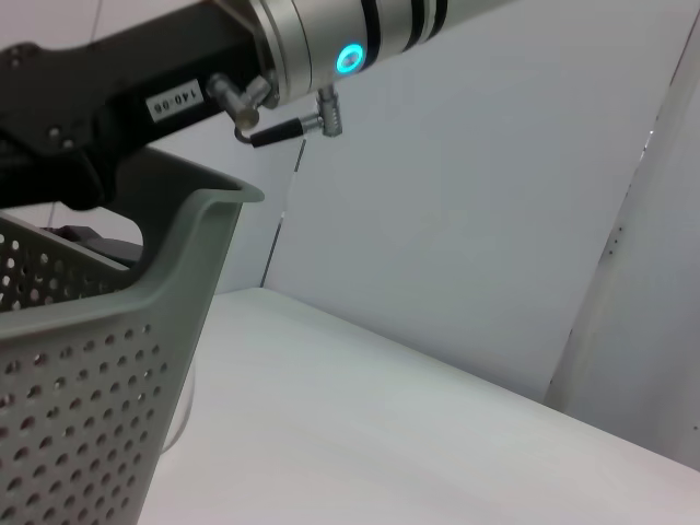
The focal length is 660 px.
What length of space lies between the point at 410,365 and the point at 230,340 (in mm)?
214

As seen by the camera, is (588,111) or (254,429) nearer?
(254,429)

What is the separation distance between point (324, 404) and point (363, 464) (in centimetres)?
9.1

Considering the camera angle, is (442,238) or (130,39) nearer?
(130,39)

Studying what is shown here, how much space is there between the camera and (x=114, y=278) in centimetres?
32.8

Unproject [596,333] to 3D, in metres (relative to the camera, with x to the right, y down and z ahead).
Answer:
(0.294, 0.078, 0.779)

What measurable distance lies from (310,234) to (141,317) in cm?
64.1

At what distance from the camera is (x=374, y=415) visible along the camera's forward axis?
578 mm

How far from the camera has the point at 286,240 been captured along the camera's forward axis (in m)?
0.874

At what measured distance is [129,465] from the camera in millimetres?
261

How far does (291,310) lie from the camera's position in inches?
31.76

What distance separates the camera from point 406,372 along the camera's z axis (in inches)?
28.26

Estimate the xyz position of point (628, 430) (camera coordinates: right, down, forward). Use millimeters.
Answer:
(330, 190, 778)

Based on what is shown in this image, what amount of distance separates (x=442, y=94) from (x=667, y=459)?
47.9cm

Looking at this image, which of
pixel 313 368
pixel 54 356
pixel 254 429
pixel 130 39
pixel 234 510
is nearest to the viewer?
pixel 54 356

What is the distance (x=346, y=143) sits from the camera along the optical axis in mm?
840

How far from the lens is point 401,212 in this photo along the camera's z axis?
82.6 cm

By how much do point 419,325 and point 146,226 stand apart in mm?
552

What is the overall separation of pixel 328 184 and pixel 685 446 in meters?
0.518

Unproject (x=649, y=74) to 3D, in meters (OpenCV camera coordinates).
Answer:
(0.334, -0.209, 0.735)

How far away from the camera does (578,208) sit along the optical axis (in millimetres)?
766

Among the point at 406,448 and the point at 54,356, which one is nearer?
the point at 54,356

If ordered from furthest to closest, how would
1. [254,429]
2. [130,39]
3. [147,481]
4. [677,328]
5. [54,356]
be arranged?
[677,328]
[254,429]
[147,481]
[130,39]
[54,356]
